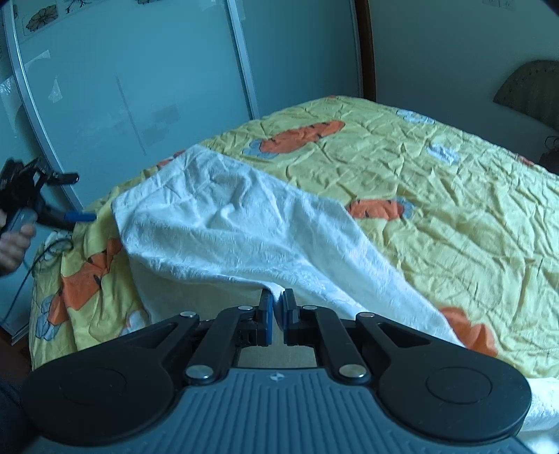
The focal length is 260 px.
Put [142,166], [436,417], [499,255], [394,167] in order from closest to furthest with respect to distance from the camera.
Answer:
[436,417] → [499,255] → [394,167] → [142,166]

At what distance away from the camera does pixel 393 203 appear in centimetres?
31.6

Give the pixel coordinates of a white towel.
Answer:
(245, 224)

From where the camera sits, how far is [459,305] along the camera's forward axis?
0.642 feet

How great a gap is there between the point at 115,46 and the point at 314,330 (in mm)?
834

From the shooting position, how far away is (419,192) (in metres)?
0.321

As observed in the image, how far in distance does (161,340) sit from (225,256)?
0.133 meters

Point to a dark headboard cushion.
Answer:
(531,87)

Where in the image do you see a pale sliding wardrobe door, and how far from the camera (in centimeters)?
(140,87), 60.6 centimeters

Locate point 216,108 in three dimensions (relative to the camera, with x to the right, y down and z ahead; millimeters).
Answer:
(-200, -426, 807)

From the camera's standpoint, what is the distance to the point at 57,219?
0.248m

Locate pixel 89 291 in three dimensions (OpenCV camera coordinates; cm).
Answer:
(-24.5, 7.6, 27.7)

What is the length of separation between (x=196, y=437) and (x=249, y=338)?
55 mm

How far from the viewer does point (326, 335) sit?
0.074 meters

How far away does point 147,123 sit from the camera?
67.6cm

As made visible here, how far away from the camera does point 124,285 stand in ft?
0.899

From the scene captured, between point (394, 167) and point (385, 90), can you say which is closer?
point (394, 167)

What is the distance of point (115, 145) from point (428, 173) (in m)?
0.785

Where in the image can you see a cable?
(27,275)

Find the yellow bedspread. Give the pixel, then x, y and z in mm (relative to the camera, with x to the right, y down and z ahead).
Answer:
(454,196), at (251, -53, 304)

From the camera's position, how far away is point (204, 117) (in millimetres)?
796

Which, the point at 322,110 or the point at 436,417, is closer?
the point at 436,417
